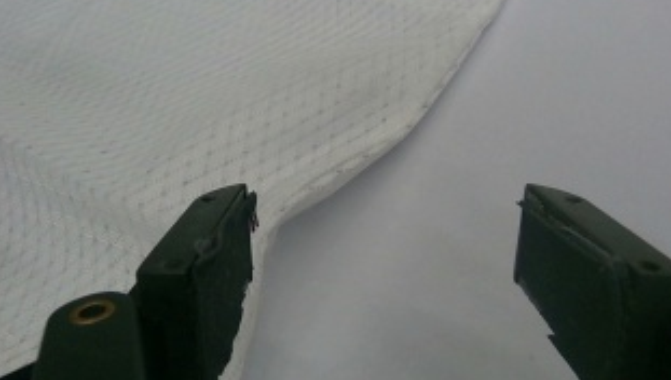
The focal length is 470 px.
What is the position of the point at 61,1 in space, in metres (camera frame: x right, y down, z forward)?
(-0.148, -0.102, 0.255)

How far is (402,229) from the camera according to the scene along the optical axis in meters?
0.171

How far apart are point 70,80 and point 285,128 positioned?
112 mm

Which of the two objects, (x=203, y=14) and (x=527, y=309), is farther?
(x=203, y=14)

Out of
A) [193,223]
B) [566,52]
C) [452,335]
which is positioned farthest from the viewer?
[566,52]

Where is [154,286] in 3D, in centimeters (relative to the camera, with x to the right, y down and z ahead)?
(-2.7, 1.4, 7.0)

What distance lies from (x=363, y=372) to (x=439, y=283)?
39 mm

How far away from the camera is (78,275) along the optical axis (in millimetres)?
171

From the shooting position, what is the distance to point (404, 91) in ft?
0.658

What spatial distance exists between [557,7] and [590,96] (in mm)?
55

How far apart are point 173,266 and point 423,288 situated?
105 millimetres

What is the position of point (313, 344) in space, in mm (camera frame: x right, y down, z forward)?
(-7, 50, 153)

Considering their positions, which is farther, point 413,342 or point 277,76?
point 277,76

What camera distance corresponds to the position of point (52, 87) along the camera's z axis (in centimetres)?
22.1

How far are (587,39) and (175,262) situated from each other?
210 mm

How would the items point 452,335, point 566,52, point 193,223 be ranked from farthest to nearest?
1. point 566,52
2. point 452,335
3. point 193,223

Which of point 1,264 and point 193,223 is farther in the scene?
point 1,264

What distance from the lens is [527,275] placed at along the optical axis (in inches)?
3.71

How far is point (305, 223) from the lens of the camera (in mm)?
176

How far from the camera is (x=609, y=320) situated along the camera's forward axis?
0.229 ft

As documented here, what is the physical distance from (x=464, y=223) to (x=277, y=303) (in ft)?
0.238

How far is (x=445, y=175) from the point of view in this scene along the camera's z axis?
180 millimetres

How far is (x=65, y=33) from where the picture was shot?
24.1 centimetres
